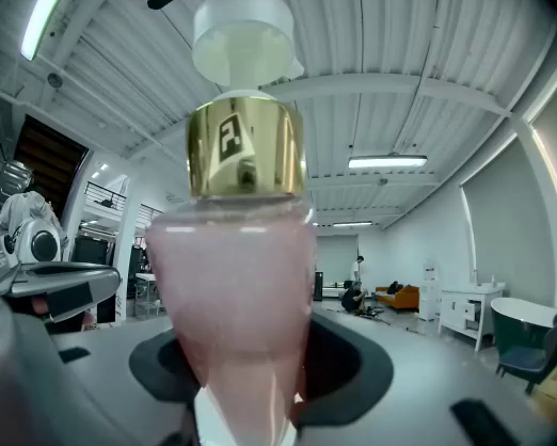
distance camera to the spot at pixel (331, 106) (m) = 1.64
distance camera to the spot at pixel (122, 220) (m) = 2.07
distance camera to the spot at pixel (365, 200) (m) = 4.08
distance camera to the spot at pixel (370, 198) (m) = 3.97
